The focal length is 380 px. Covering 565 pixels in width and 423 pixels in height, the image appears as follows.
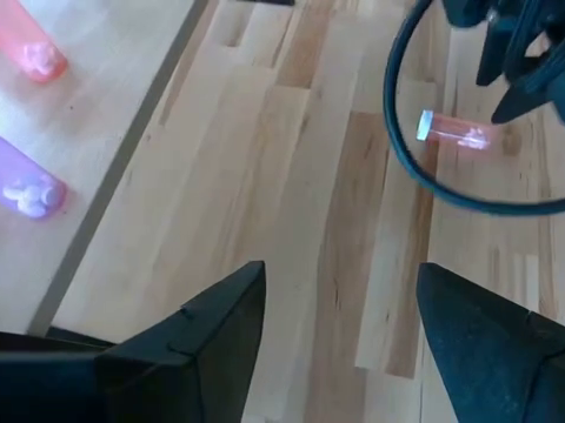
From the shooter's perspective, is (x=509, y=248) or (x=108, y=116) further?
(x=509, y=248)

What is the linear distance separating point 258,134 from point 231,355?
12.28 inches

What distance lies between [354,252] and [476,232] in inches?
4.05

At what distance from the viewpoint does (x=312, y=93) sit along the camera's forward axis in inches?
15.01

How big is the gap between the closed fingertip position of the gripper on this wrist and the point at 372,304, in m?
0.198

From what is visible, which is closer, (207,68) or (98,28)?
(98,28)

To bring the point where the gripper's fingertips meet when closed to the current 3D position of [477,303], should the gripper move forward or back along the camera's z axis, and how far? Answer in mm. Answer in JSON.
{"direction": "back", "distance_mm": 33}

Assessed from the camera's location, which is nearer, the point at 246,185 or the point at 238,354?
the point at 238,354

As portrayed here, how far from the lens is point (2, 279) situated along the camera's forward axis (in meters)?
0.178

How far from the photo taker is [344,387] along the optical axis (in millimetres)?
272

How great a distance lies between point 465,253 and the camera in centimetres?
29.9

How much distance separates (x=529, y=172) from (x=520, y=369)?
320 mm

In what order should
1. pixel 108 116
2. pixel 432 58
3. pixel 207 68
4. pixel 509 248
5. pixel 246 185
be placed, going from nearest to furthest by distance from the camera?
pixel 108 116 < pixel 509 248 < pixel 246 185 < pixel 432 58 < pixel 207 68

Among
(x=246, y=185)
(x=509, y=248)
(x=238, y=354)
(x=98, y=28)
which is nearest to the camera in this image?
(x=238, y=354)

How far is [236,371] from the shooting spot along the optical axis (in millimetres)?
78

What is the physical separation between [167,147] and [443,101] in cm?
27.0

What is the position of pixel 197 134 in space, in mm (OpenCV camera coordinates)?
(-82, -74, 377)

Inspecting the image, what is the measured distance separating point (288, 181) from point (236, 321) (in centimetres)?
27.4

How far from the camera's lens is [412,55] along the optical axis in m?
0.386

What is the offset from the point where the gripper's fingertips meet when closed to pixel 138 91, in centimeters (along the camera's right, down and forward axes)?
(-9.8, -8.6, 10.7)

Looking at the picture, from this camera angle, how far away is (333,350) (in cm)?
28.3

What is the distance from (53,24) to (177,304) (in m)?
0.209

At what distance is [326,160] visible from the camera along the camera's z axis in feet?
1.144

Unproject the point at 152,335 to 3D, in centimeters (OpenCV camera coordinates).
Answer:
(-2.2, 2.1, 6.6)

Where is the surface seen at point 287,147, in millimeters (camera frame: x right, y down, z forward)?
(6, -60, 359)

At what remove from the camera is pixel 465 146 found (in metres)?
0.337

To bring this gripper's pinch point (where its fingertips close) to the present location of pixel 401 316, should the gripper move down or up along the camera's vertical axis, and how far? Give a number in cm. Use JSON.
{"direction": "down", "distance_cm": 6.1}
